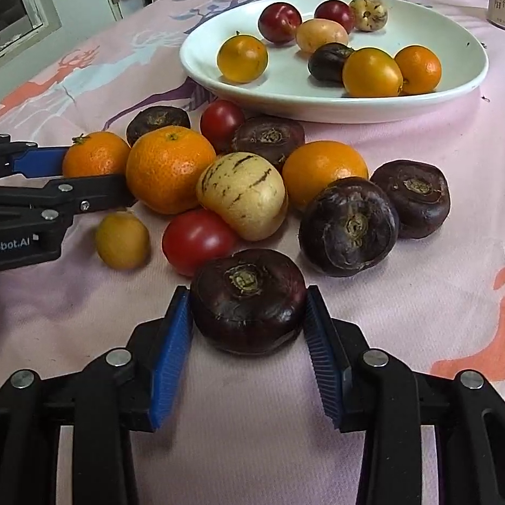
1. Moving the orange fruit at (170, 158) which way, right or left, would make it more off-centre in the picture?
left
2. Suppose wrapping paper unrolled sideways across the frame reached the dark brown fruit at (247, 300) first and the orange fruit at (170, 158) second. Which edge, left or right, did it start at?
right
